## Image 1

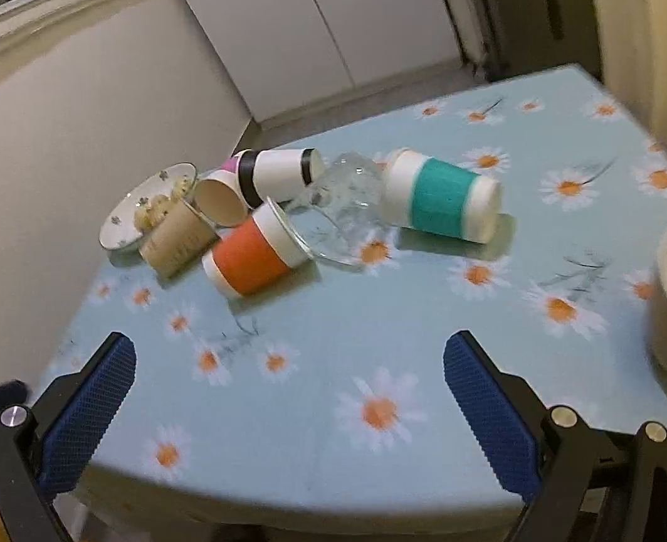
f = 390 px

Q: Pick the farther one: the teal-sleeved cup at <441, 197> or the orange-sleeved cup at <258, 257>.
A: the orange-sleeved cup
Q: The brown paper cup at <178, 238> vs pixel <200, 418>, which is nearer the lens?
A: pixel <200, 418>
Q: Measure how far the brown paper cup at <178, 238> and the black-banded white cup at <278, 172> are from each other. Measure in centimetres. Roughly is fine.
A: approx. 14 cm
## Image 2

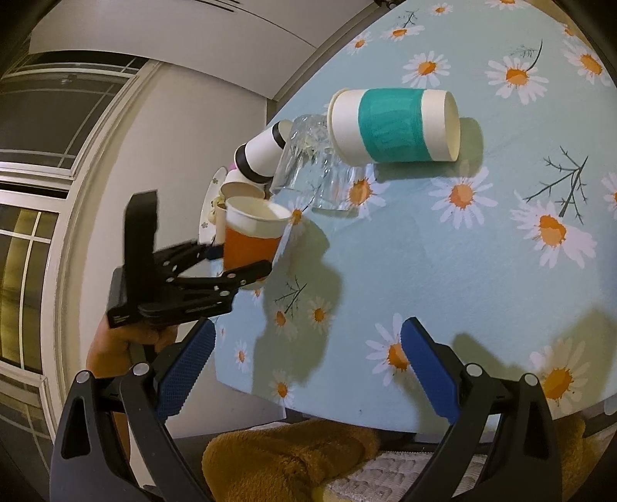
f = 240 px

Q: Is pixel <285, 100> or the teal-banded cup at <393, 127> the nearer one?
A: the teal-banded cup at <393, 127>
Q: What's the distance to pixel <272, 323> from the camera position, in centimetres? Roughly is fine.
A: approx. 32 cm
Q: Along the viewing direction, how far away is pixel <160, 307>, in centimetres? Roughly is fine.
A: approx. 17 cm
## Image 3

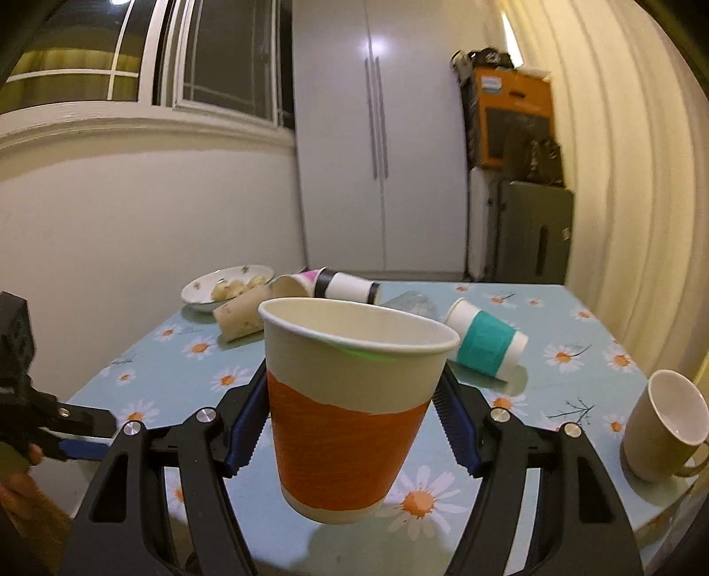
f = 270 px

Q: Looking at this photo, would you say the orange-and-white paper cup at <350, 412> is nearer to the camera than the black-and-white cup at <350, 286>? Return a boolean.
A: true
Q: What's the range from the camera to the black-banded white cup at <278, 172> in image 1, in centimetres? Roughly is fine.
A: approx. 43 cm
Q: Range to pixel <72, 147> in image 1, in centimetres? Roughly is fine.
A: approx. 78 cm
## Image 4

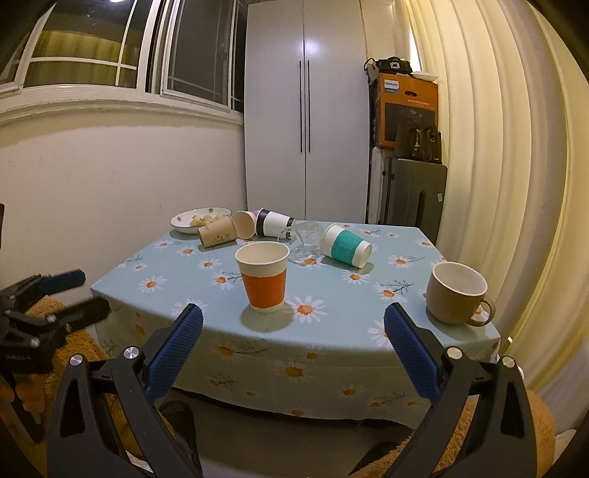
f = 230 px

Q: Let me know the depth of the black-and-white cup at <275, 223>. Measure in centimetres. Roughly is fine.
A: approx. 57 cm
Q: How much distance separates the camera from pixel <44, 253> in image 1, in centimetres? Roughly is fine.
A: approx. 68 cm
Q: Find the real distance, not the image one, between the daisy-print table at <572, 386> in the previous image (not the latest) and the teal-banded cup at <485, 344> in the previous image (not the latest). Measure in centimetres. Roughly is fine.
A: approx. 13 cm
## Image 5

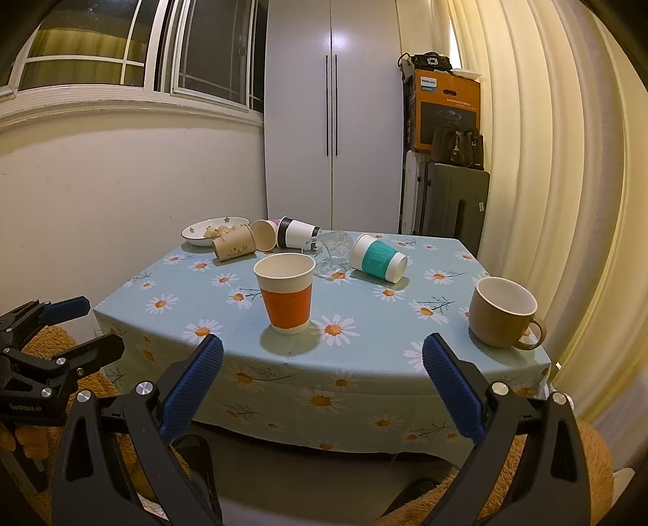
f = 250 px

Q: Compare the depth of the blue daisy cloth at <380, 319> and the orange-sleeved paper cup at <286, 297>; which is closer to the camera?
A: the orange-sleeved paper cup
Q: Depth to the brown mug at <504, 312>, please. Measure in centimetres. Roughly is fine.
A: approx. 23 cm
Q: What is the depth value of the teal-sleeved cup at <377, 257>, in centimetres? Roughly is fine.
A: approx. 43 cm
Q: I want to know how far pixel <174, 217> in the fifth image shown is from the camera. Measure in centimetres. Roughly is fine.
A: approx. 91 cm
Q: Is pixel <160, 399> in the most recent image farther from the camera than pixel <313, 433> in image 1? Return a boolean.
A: false
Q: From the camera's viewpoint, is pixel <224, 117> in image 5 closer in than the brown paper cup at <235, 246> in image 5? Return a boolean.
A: false
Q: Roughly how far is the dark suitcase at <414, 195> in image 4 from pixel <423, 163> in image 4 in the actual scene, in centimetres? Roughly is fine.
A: approx. 20 cm
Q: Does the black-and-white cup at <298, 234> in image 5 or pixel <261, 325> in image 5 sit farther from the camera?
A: the black-and-white cup at <298, 234> in image 5
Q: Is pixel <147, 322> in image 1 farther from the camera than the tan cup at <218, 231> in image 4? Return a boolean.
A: false
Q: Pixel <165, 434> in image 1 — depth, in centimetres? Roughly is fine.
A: approx. 30 cm
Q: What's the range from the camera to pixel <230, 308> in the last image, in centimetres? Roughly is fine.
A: approx. 37 cm
